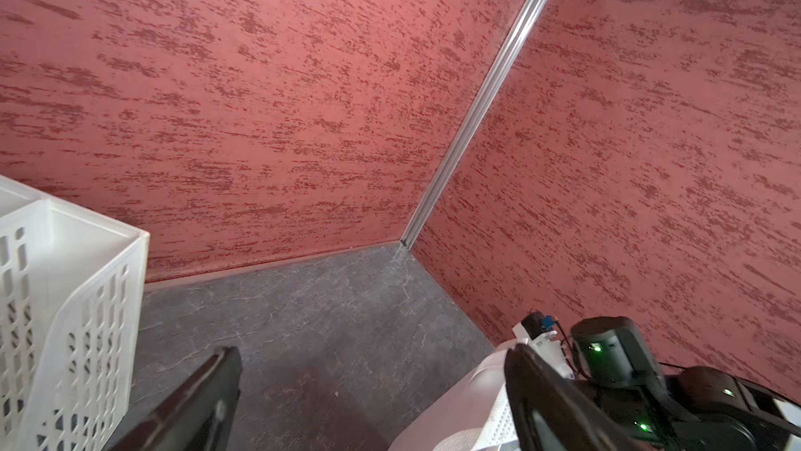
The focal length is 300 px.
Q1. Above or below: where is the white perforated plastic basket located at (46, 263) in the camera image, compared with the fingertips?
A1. Above.

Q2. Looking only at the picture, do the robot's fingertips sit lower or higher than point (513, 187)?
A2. Lower.

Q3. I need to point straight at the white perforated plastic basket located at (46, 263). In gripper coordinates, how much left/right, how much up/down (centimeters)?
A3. 28.4 cm to the left / 8.2 cm down.

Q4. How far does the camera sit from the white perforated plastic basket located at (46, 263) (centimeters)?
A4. 25.9 cm.

